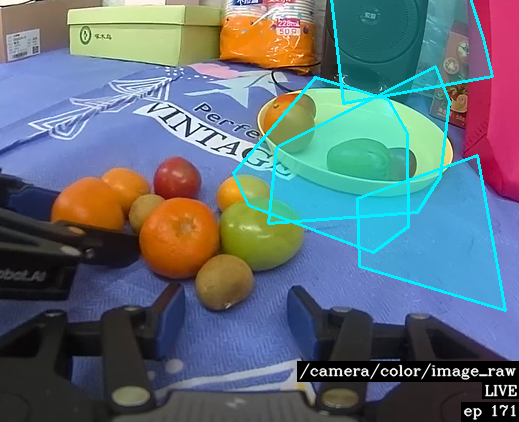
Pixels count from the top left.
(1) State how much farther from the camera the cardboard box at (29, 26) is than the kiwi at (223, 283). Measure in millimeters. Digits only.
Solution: 433
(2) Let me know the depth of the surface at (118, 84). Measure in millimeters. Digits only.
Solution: 434
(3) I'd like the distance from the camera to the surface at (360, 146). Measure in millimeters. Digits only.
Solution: 276
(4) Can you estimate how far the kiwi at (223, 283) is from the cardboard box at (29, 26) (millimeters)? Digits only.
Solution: 792
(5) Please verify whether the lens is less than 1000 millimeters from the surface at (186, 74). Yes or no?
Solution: yes
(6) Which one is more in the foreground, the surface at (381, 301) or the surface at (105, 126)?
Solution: surface at (381, 301)
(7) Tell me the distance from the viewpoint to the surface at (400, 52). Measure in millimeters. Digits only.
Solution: 413
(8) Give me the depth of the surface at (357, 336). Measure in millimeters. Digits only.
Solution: 81
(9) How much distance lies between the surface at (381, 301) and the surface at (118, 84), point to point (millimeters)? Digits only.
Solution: 418
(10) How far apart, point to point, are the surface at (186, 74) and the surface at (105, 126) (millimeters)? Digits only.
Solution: 197
